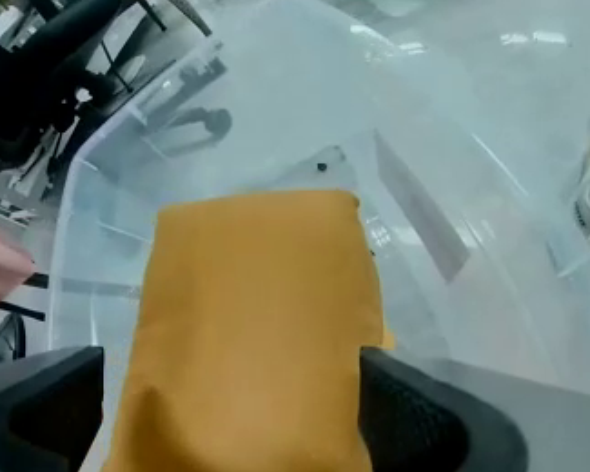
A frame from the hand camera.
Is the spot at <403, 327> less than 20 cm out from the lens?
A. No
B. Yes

A

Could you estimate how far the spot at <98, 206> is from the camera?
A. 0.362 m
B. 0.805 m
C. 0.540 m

A

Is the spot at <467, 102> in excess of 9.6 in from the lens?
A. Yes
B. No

A

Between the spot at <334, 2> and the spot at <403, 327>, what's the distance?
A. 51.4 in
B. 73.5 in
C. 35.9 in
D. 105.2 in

C

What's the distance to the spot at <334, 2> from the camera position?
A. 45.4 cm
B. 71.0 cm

B

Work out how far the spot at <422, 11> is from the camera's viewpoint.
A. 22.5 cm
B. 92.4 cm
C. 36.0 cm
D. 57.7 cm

D

